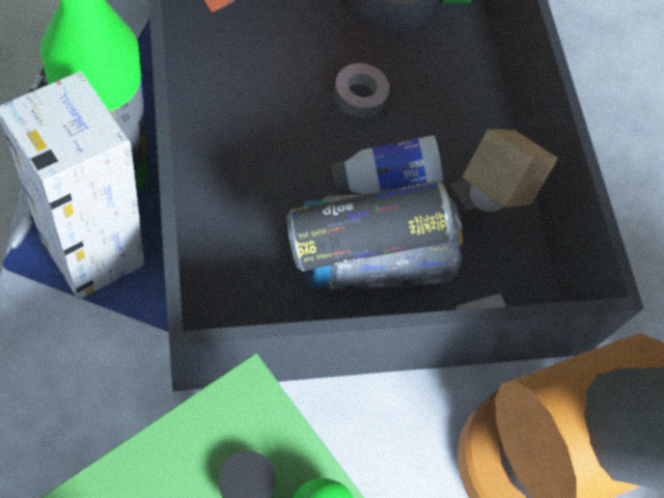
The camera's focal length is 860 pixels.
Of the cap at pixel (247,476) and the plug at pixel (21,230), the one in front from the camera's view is the cap.
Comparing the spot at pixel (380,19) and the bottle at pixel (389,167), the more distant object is the spot at pixel (380,19).
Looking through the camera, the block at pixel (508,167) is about 76 centimeters away.
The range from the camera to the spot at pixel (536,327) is 75 centimeters.
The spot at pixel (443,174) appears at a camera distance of 91 centimeters.
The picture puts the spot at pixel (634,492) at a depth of 79 centimeters.
